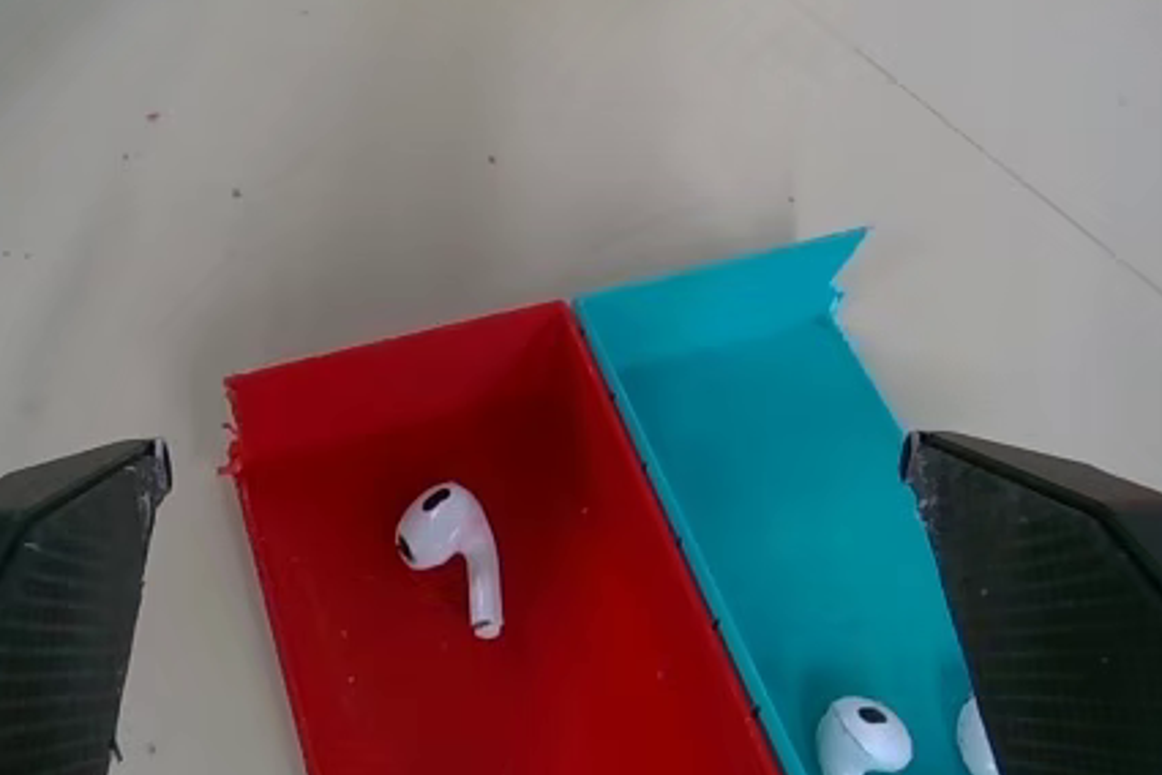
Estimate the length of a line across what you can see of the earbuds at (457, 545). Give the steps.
Real size: about 2.5 cm
Edges: (416, 503), (501, 592)
Apparent size = sqrt((501 - 416)^2 + (592 - 503)^2) = 123 px
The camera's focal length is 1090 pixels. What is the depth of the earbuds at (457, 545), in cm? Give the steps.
Distance = focal length * real size / apparent size = 1090 * 2.5 / 123 = 22.2 cm
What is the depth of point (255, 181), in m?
0.295
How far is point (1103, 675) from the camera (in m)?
0.073
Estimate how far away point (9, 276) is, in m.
0.273
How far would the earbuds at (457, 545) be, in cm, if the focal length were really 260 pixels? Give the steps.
Distance = focal length * real size / apparent size = 260 * 2.5 / 123 = 5.3 cm
